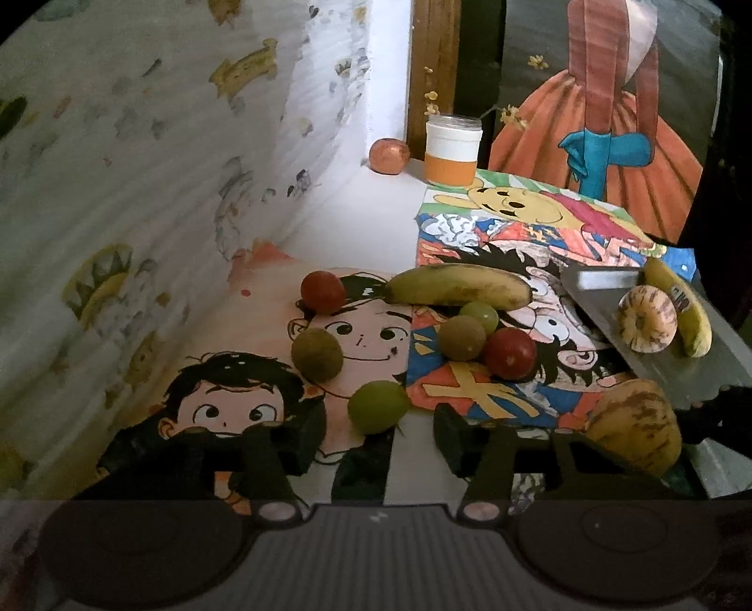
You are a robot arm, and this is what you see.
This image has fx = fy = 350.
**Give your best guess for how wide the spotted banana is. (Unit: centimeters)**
3.0 centimetres

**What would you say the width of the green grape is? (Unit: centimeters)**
2.9 centimetres

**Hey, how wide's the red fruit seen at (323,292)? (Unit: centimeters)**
3.0 centimetres

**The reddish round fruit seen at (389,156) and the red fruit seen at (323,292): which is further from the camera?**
the reddish round fruit

